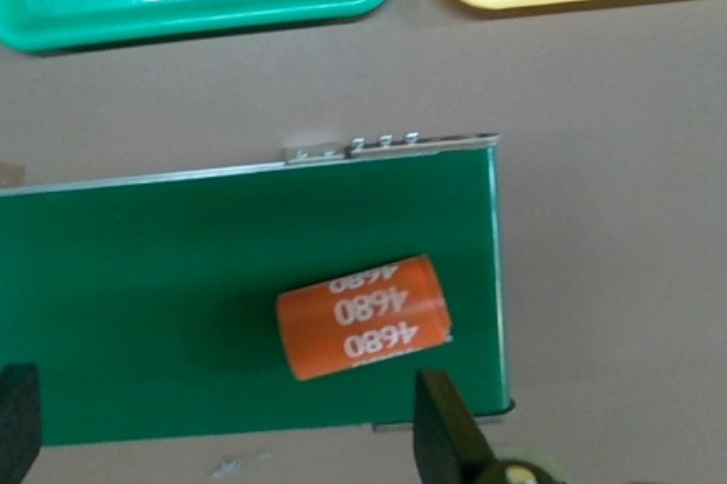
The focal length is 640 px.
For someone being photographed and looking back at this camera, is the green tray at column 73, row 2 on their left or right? Right.
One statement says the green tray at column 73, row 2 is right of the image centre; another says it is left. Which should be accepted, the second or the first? The second.
